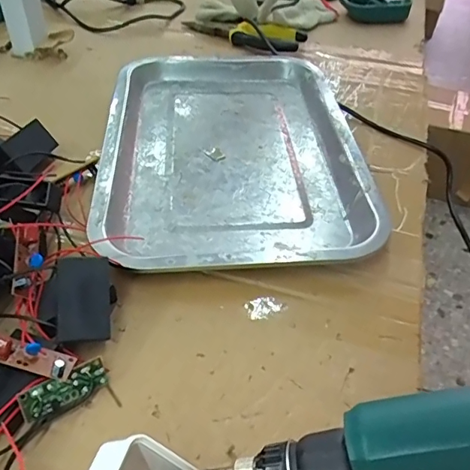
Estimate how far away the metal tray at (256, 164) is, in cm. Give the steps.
Edges: (86, 225), (391, 225)
True span ≈ 26.7 cm
Span in pixels = 391 - 86 = 305 px
Focal length ≈ 480 px
Depth = focal length × true span / span in pixels = 480 × 26.7 / 305 = 42.0 cm
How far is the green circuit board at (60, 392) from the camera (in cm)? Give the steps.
Edges: (21, 412), (107, 372)
True span ≈ 5.0 cm
Span in pixels = √((107 - 21)² + (412 - 372)²) = 95 px
Depth = focal length × true span / span in pixels = 480 × 5.0 / 95 = 25.3 cm
